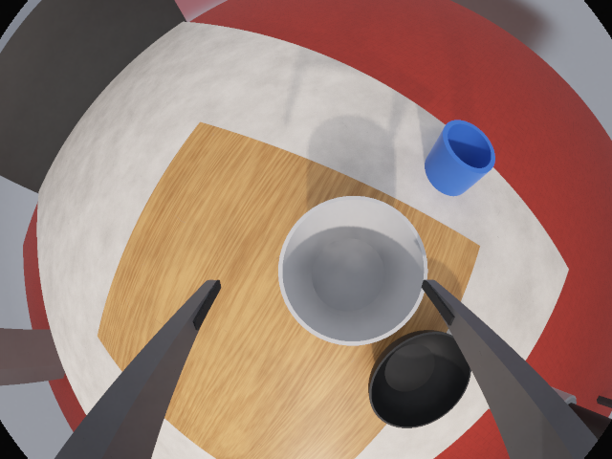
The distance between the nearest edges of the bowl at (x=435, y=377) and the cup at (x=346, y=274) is 2.5 centimetres.
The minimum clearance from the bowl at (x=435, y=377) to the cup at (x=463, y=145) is 12.9 centimetres.
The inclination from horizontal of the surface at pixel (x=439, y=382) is 50°.
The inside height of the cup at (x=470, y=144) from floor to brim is 4.8 centimetres.
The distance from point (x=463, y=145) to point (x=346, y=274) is 18.0 centimetres.
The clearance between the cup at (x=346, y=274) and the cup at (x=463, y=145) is 8.4 centimetres.
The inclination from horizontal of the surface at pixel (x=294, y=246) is 87°.
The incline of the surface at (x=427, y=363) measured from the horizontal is 0°.
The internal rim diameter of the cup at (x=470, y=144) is 4.8 centimetres.
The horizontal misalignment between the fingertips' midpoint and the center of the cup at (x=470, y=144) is 17.2 centimetres.
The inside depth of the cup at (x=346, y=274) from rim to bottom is 7.5 centimetres.
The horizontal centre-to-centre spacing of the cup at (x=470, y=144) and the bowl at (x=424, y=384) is 20.2 centimetres.
